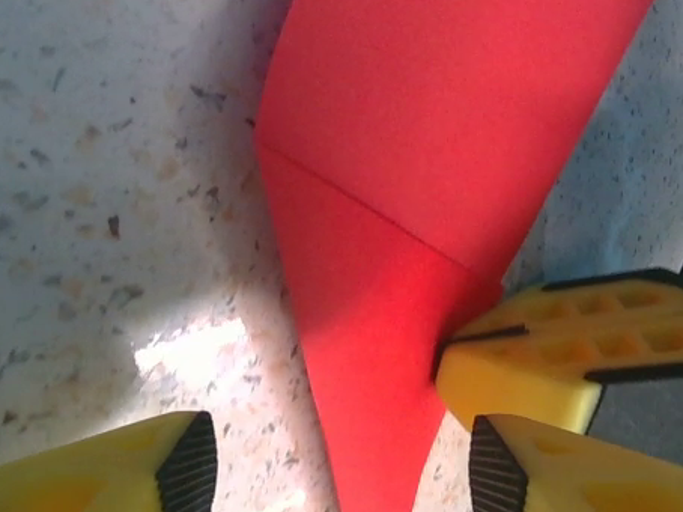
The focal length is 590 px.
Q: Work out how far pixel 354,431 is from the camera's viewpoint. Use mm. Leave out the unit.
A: 138
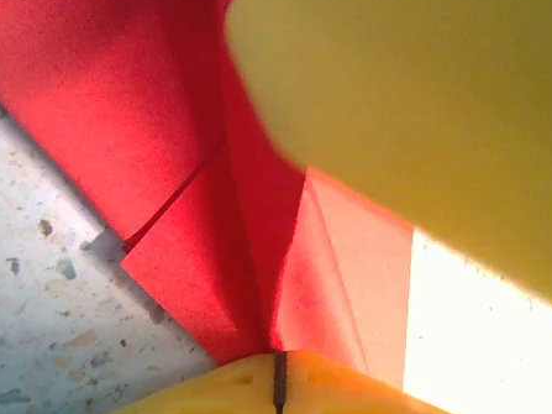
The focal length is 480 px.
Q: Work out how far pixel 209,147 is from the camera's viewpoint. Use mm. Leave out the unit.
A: 82
